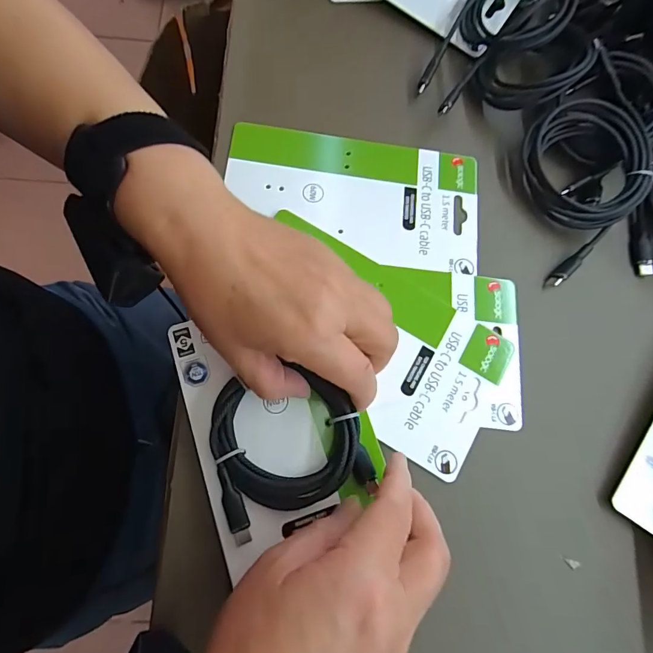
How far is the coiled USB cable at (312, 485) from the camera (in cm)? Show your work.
Opposite edges: (284, 362), (326, 498)
Actual size: about 7.9 cm
Apparent size = sqrt((326 - 284)^2 + (498 - 362)^2) = 142 px
Focal length: about 410 px
Depth = focal length * actual size / apparent size = 410 * 7.9 / 142 = 22.8 cm
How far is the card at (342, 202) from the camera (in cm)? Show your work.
Opposite edges: (225, 179), (478, 218)
Actual size: about 17.9 cm
Apparent size = sqrt((478 - 225)^2 + (218 - 179)^2) = 256 px
Depth = focal length * actual size / apparent size = 410 * 17.9 / 256 = 28.7 cm
